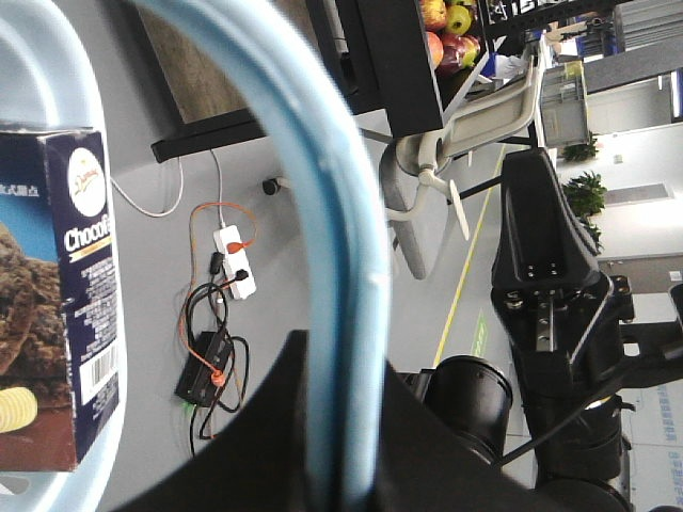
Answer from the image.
1. Is point <496, 94> located more distant from the camera compared to point <435, 468>?
Yes.
2. Which sits in front relative to the camera, the handle located at <308, 160> or the cookies located at <54, 298>?
The handle.
3. camera to point <174, 413> distance pls
Approximately 133.4 centimeters.
4. Quick check: how far is the handle located at <308, 160> from the cookies located at <54, 298>?
Approximately 16.6 centimeters.
5. Checking: how far is point <511, 107> from my camera right now?
Approximately 147.3 centimeters.
